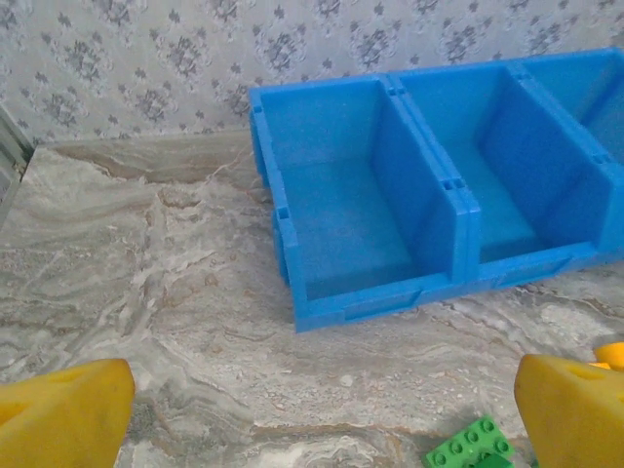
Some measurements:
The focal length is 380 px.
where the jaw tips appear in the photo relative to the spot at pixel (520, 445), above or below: above
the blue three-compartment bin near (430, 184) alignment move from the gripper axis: right 0.098 meters, down 0.036 meters
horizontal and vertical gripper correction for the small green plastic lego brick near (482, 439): right 0.126 meters, down 0.199 meters
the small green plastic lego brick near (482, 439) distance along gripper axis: 0.130 meters
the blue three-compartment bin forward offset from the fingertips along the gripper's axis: 0.263 meters
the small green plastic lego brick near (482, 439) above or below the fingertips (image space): below
